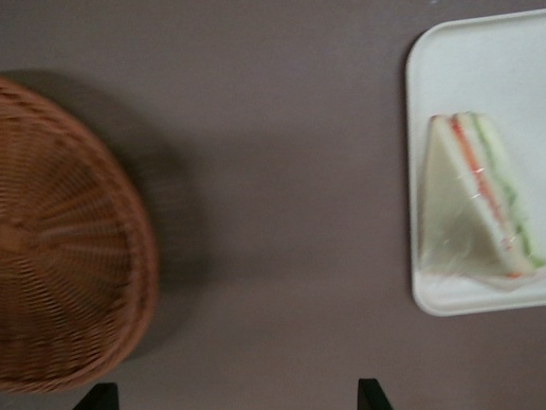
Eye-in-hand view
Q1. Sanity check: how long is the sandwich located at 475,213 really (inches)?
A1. 6.1 in.

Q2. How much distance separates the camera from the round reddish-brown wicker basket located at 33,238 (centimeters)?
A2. 38.0 cm.

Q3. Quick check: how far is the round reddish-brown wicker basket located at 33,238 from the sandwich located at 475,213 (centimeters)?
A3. 40.4 cm.

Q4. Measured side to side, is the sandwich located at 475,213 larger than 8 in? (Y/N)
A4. N.

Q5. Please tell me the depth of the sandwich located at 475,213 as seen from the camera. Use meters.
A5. 0.360 m.

